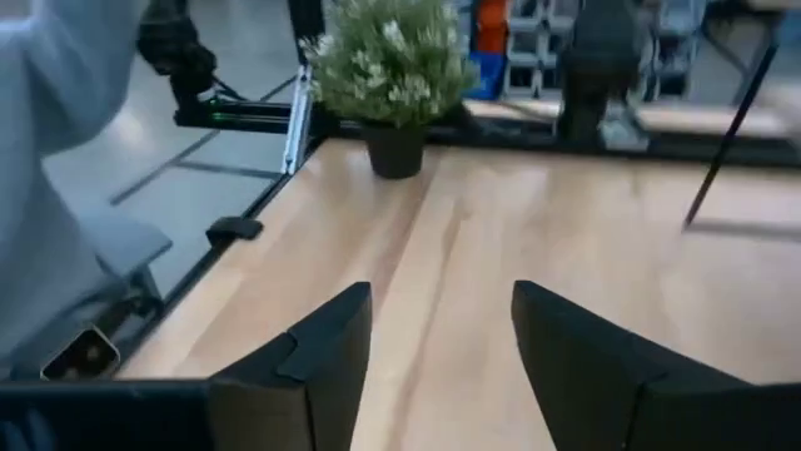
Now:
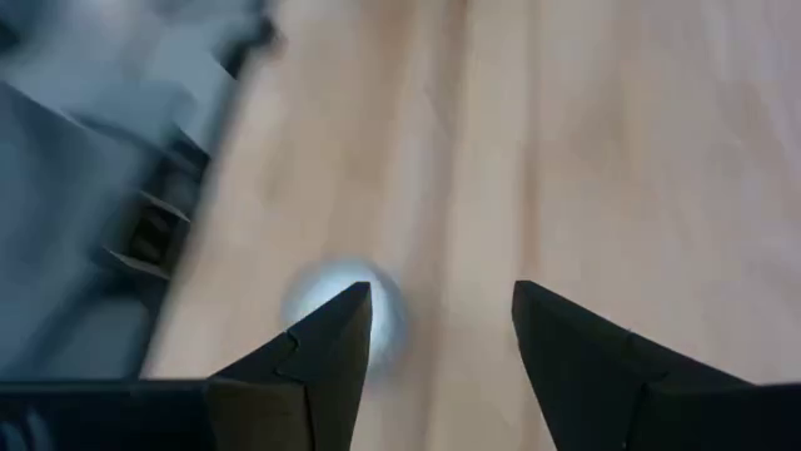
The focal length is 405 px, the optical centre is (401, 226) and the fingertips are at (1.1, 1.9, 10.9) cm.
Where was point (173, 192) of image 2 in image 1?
[119, 331]
